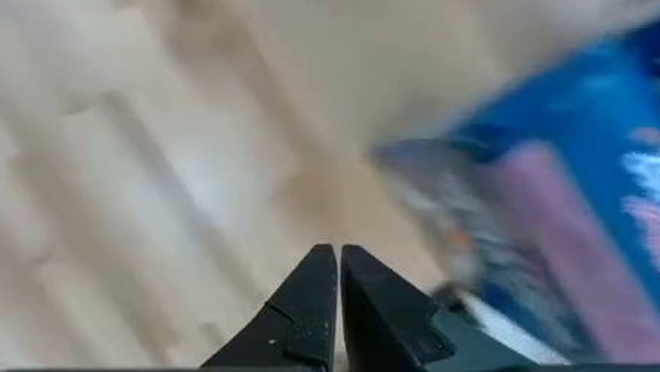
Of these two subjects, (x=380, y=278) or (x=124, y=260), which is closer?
(x=380, y=278)

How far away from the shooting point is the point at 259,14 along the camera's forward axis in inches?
14.21

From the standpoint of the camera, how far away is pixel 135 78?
35.5 cm

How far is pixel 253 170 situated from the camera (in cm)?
36.3

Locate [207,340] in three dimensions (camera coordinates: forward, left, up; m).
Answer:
(0.363, 0.094, -0.118)

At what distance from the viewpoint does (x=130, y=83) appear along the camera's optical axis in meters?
0.354

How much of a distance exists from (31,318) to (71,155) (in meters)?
0.128

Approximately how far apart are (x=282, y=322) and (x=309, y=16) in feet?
1.080

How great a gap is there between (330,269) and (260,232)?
27.9 cm

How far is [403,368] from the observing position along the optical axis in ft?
0.208

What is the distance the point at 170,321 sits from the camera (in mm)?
361

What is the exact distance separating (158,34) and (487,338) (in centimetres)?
35.1

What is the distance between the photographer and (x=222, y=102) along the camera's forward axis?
36.0 cm

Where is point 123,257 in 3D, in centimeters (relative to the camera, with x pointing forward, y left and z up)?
(35.7, 15.7, -5.4)

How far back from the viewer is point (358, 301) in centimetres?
8.6

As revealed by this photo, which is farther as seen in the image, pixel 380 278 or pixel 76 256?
pixel 76 256

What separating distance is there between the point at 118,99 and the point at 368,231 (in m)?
0.212

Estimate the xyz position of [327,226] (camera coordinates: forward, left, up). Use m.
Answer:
(0.369, 0.003, -0.031)

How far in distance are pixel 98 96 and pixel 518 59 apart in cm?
32.0

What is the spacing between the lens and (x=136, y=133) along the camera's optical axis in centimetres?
35.6
